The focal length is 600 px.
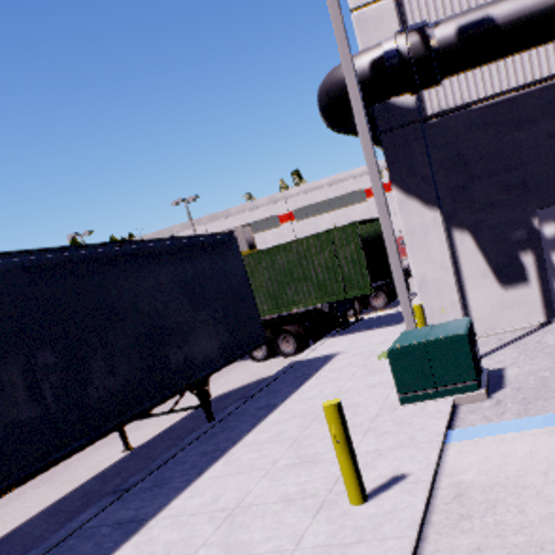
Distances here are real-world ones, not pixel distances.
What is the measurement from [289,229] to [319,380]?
62.2 metres

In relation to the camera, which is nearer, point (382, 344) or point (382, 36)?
point (382, 36)

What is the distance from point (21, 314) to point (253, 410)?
5.33 meters

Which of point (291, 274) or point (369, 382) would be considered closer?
point (369, 382)

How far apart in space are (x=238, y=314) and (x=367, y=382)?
3849 mm

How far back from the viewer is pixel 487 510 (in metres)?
5.41

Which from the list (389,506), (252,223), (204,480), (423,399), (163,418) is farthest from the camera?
(252,223)

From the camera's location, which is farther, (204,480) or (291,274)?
(291,274)

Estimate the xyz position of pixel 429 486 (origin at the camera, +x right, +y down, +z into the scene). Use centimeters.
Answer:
(167, 228, 616)

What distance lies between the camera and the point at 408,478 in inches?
258

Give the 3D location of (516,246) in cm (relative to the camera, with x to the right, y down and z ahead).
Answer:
(550, -66, 1367)

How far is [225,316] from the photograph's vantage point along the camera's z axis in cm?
1393

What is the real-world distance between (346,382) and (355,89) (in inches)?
220

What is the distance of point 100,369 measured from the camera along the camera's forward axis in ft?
31.8

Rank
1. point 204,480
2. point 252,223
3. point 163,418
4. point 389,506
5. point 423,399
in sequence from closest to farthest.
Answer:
point 389,506
point 204,480
point 423,399
point 163,418
point 252,223

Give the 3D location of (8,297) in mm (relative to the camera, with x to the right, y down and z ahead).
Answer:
(-3477, 361, 8557)

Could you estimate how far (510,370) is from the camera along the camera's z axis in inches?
408

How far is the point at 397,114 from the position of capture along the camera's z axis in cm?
1416

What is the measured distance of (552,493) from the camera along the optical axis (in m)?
5.36

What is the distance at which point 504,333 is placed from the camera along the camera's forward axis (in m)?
13.7

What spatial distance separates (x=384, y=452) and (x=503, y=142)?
28.4ft

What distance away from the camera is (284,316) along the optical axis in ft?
68.9

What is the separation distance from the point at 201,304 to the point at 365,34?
6844mm
